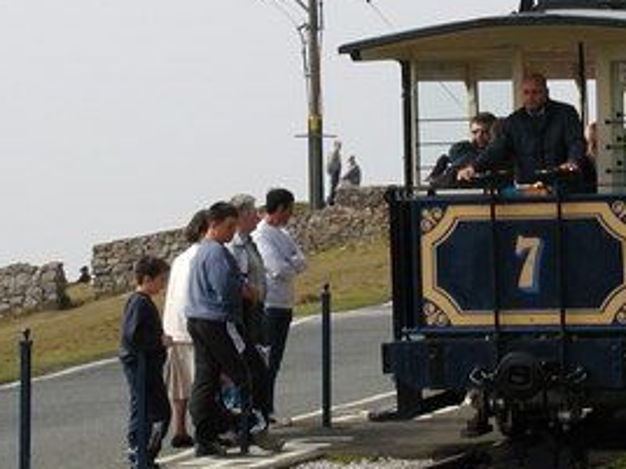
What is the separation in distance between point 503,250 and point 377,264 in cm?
2619

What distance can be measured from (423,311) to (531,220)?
1.01m

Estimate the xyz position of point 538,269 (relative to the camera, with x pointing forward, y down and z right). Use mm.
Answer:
(17881, 223, 1431)

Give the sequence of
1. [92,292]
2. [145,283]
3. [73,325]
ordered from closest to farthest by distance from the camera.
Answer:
[145,283]
[73,325]
[92,292]

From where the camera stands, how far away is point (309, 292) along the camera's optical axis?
39.8 m

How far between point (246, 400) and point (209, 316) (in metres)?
0.87

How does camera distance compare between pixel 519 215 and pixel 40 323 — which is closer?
pixel 519 215

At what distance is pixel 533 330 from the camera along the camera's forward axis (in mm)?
17914

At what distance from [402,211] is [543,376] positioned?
5.29 feet

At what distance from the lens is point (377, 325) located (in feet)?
104

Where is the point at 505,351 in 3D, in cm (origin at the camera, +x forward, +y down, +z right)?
(1795, 74, 123)

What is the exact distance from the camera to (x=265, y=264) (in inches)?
786

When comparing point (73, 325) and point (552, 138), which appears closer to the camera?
point (552, 138)

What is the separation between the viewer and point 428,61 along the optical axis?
62.5ft

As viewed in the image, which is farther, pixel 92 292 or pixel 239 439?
pixel 92 292

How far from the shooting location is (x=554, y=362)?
17.7m

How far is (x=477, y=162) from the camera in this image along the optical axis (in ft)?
59.9

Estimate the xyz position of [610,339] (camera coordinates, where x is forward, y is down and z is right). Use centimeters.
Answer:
(1765, 66, 187)

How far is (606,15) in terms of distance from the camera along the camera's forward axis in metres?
18.3

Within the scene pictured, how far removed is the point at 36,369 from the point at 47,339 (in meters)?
10.4

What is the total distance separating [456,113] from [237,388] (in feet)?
7.79

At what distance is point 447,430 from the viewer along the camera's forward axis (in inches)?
796

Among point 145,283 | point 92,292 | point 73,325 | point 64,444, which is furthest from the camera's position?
point 92,292
